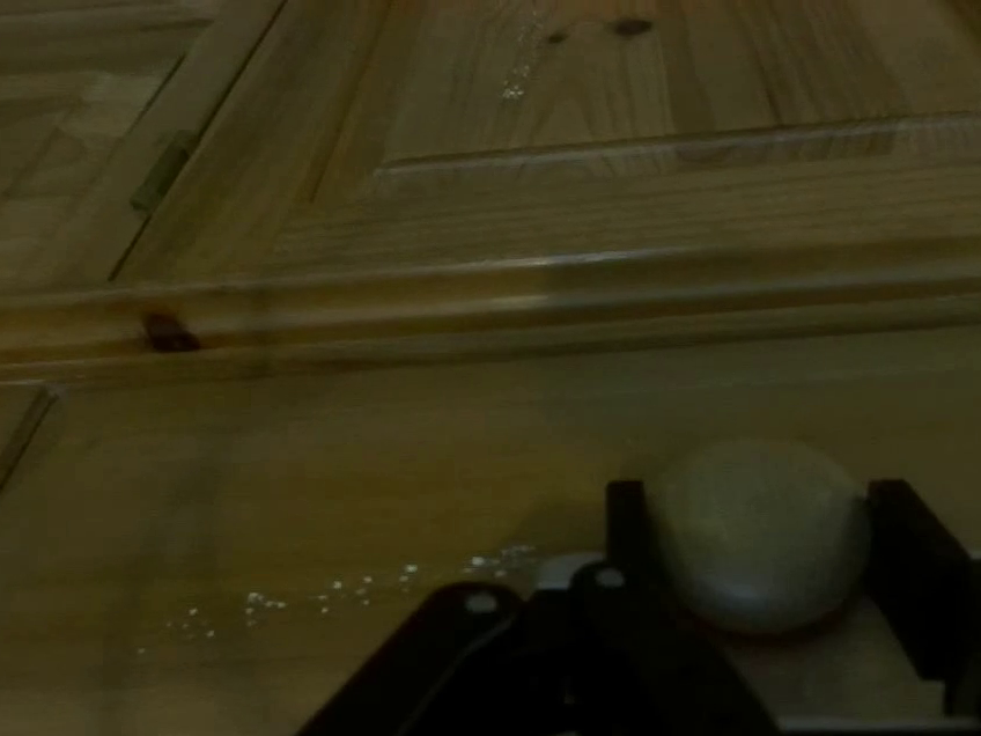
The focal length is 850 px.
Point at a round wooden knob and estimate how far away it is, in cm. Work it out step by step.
Pixel: (754, 501)
Endpoints: (744, 441), (785, 631)
Apparent size = √((785 - 744)² + (631 - 441)²) = 194 px
Real size ≈ 4.0 cm
Distance from the camera = focal length × real size / apparent size = 850 × 4.0 / 194 = 17.5 cm
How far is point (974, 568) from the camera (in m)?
0.128
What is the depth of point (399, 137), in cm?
32.5
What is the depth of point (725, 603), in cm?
15.7
